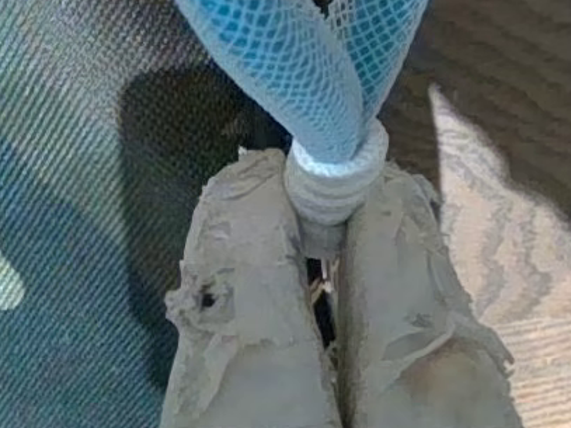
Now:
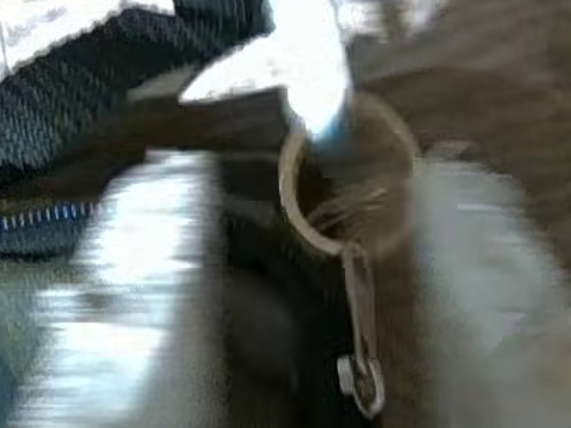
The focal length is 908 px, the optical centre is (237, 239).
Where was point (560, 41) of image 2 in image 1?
out of view
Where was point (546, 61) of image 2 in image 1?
out of view
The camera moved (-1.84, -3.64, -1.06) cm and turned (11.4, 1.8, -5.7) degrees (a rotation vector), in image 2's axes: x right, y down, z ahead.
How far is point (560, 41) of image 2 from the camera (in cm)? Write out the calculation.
Match in image 1: out of view, so can't triangulate
Depth by eye ≈ 30.5 cm
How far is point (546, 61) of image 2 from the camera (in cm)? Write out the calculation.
Match in image 1: out of view, so can't triangulate
Depth by eye ≈ 30.7 cm
